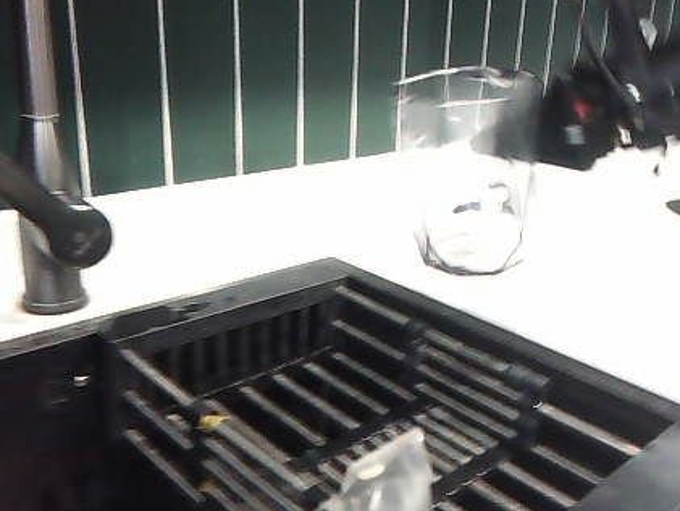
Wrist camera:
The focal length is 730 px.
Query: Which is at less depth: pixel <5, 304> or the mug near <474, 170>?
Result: The mug near <474, 170>.
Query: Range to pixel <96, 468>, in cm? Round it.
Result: 55 cm.
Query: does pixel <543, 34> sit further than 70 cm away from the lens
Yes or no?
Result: Yes.
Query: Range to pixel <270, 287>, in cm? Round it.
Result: 61 cm.
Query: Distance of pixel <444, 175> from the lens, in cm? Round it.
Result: 38 cm.
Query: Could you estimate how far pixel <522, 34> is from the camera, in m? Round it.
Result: 0.99 m.
